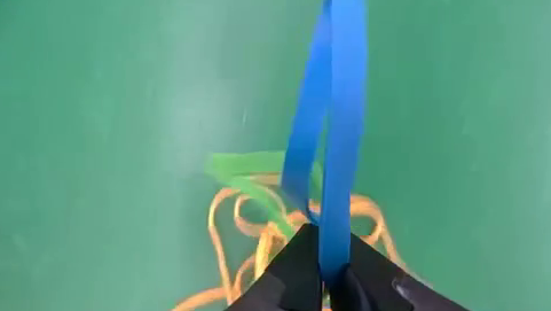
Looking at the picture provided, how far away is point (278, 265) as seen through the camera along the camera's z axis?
77 mm

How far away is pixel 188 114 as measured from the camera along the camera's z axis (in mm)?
201

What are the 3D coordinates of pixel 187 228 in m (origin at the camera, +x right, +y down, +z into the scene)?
(-0.048, 0.040, 0.202)

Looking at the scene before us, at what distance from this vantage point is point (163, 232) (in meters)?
0.202

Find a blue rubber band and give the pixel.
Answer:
(331, 107)

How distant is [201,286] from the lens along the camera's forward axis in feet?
0.665

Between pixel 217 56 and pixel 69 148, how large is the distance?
0.302 feet

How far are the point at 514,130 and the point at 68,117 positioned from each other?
0.245m

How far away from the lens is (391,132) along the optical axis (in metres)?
0.204

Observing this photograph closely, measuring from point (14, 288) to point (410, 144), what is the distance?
231mm

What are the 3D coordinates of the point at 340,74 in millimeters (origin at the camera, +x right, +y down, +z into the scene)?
(14, -17, 80)

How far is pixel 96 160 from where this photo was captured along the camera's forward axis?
20.1cm

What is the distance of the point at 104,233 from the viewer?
0.660 feet

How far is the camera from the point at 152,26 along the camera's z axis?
0.657ft

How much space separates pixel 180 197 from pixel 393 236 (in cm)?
12.0
